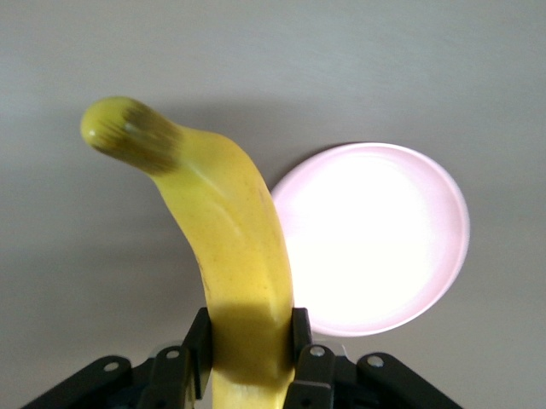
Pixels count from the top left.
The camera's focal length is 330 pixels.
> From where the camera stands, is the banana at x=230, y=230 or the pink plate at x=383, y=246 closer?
The banana.
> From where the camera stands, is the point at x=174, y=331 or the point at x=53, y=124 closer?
The point at x=53, y=124.
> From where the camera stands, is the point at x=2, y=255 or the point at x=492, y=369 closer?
The point at x=2, y=255.
